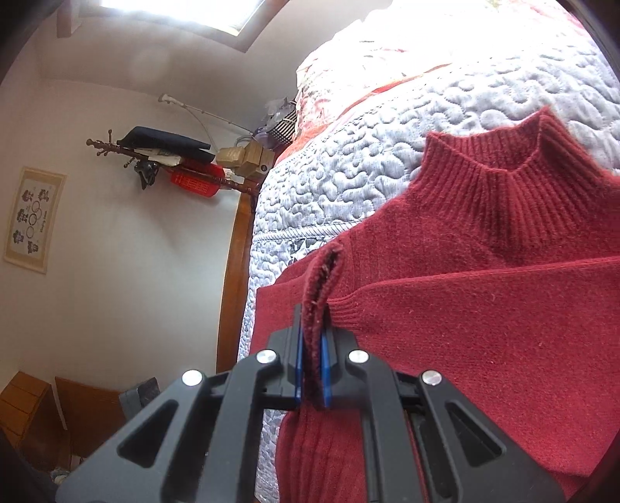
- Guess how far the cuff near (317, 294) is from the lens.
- 4.8 in
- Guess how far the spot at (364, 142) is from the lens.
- 10.5 in
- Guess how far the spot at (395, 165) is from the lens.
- 8.9 in
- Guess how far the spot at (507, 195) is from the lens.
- 4.7 in
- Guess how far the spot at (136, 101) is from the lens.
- 54.7 in
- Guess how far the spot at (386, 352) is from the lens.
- 6.4 in
